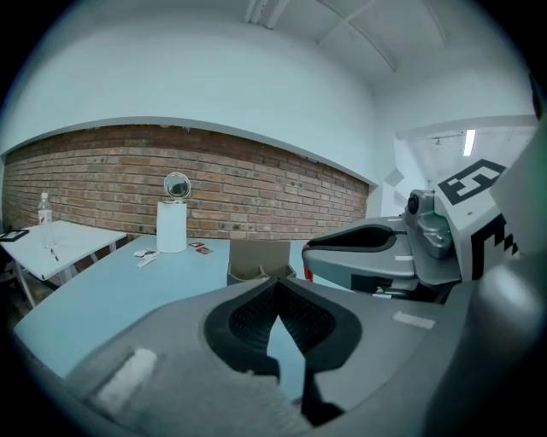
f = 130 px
The distance from the camera to the pen holder located at x=258, y=260 is 0.302 m.
The depth of the point at x=259, y=130 is 0.658 m.
From the viewpoint of this photo, the point at x=351, y=208 is 1.242 m away.
The Euclidean distance from the pen holder located at x=258, y=260 to the point at x=309, y=259 measures 0.210 m.
